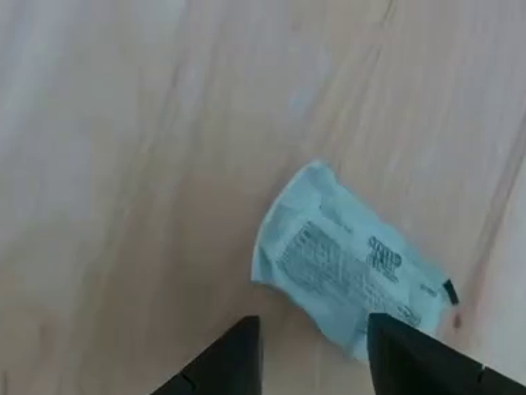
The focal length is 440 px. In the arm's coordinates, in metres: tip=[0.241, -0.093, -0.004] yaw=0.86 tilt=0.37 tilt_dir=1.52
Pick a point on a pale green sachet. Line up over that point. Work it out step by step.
Pale green sachet: pixel (353, 278)
Spot straight below the gripper: (301, 320)
Gap right in the image ≈ 0.014 m
Gap up in the image ≈ 0.011 m
Image right, in the arm's axes = (cos(yaw), sin(yaw)) = (cos(0.86), sin(0.86)) = (0.652, 0.758)
Image up, in the arm's axes = (-sin(yaw), cos(yaw)) = (-0.758, 0.652)
Move = gap right · image right + gap up · image up = 0.014 · (0.652, 0.758) + 0.011 · (-0.758, 0.652) = (0.001, 0.018) m
Target = tip + move = (0.241, -0.093) + (0.001, 0.018) = (0.242, -0.075) m
Distance to move = √(0.001² + 0.018²) = 0.018 m
Lined up before the move (within 0.02 m)? 0.018 < 0.02, so yes
